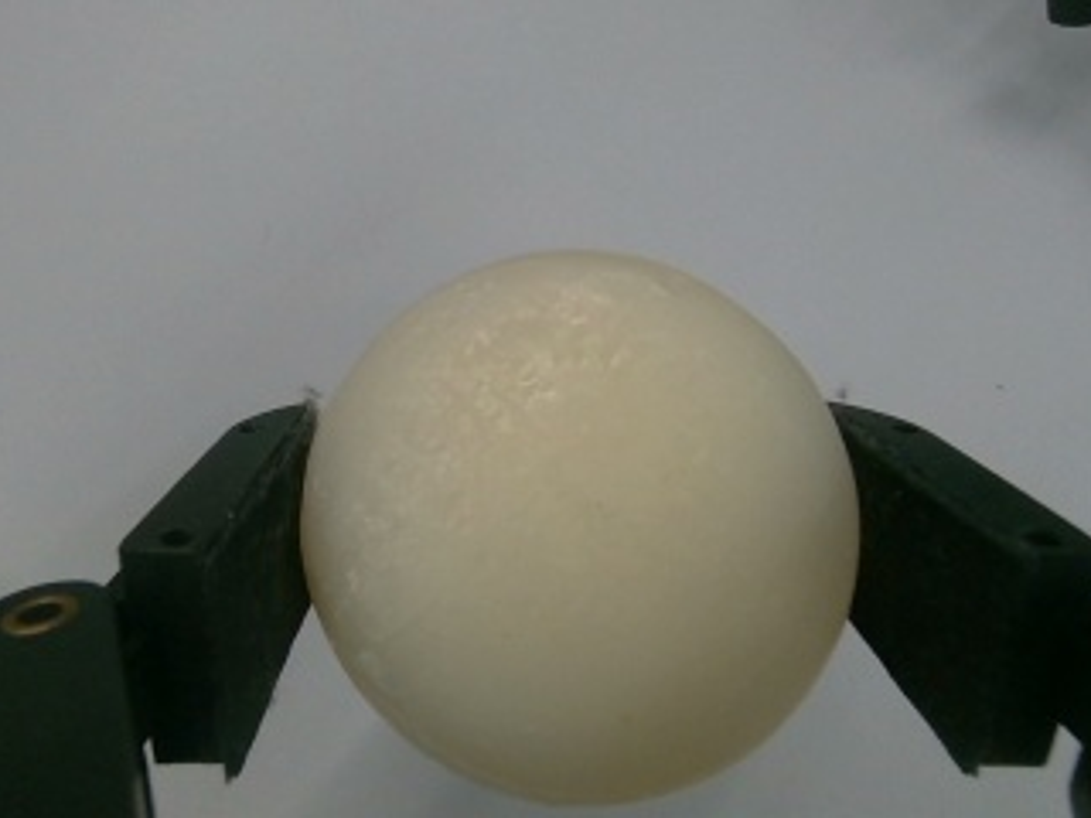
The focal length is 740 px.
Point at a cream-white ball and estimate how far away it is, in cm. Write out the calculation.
Location: (581, 509)
Edges: (361, 358), (800, 699)
Apparent size = sqrt((800 - 361)^2 + (699 - 358)^2) = 556 px
Actual size ≈ 6.1 cm
Depth = focal length * actual size / apparent size = 740 * 6.1 / 556 = 8.1 cm
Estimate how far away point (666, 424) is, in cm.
7.6
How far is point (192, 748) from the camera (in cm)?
7.1
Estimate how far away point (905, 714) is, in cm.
16.9
